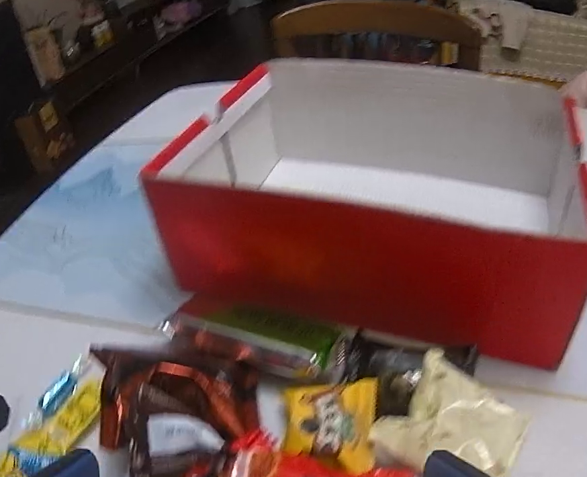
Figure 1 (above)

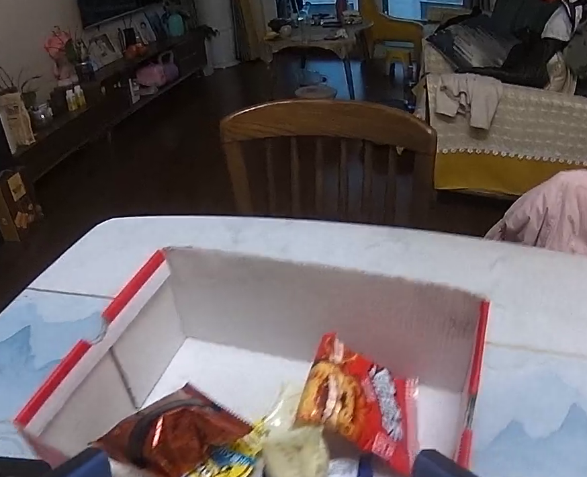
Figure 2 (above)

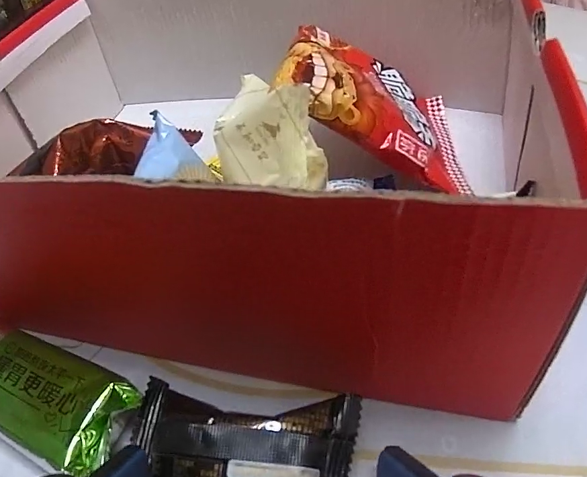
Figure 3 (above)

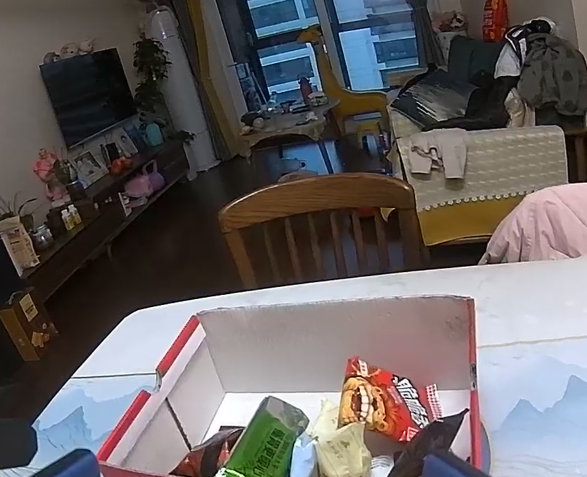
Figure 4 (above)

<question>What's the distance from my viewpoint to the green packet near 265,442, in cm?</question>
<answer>37.2 centimeters</answer>
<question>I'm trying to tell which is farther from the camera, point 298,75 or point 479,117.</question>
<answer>Point 298,75</answer>
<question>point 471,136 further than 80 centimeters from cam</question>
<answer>Yes</answer>
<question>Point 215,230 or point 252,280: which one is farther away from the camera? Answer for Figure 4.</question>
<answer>Point 215,230</answer>
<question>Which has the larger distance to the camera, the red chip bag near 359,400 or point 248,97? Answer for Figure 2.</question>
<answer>Point 248,97</answer>
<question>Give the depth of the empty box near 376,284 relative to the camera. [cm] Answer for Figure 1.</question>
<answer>29.1 centimeters</answer>
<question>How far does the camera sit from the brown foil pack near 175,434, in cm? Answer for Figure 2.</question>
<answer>32.4 centimeters</answer>
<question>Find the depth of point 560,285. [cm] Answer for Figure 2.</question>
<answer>52.1 centimeters</answer>
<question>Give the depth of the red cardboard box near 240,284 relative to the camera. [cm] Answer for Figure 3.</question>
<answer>13.4 centimeters</answer>
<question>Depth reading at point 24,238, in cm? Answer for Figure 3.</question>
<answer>14.7 centimeters</answer>
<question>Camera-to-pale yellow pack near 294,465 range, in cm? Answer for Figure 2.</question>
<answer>30.1 centimeters</answer>
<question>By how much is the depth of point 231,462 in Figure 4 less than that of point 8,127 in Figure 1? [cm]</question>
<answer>178.2 centimeters</answer>
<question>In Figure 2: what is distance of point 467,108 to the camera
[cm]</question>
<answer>179.3 centimeters</answer>
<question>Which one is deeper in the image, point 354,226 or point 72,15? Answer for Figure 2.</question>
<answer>Point 72,15</answer>
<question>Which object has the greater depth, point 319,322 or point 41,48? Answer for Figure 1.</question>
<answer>Point 41,48</answer>
